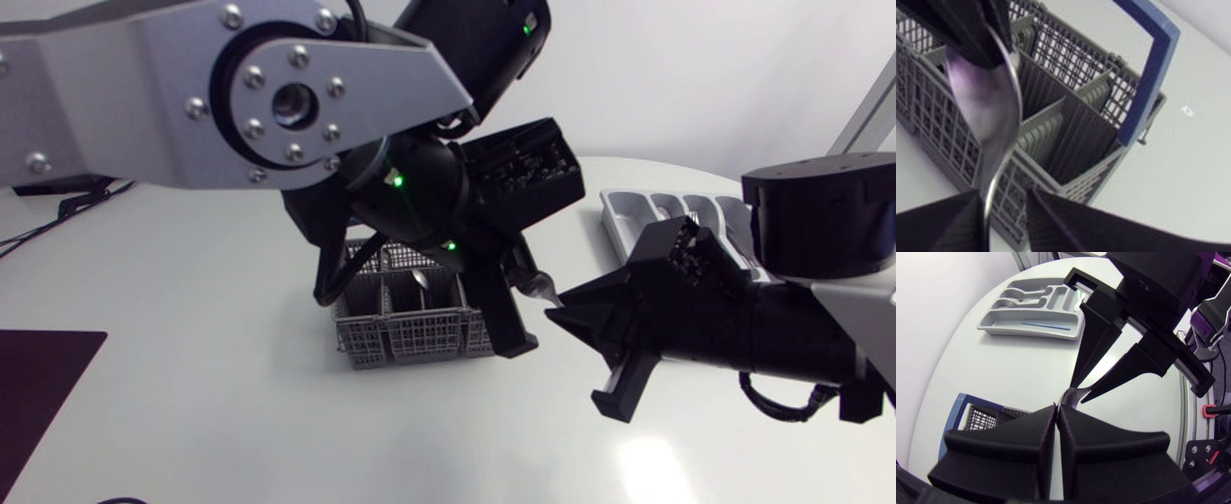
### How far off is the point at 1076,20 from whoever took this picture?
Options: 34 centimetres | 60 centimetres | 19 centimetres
60 centimetres

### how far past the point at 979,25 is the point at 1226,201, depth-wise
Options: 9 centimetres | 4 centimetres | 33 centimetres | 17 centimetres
33 centimetres

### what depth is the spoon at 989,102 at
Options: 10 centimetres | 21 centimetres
10 centimetres

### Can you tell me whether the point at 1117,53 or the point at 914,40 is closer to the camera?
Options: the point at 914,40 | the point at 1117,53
the point at 914,40

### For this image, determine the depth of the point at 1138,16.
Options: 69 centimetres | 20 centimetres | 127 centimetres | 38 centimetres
20 centimetres

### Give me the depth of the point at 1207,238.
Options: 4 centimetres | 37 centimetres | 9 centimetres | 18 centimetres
37 centimetres

